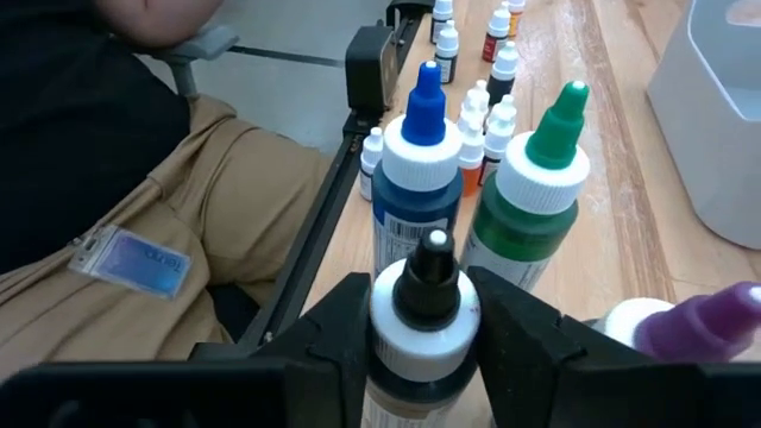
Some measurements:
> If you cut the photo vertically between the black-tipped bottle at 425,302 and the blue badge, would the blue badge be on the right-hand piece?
no
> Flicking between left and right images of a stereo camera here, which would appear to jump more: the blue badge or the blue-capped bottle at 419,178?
the blue-capped bottle
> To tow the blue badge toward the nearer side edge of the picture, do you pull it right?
no
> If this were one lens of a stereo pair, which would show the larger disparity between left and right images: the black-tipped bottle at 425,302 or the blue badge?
the black-tipped bottle
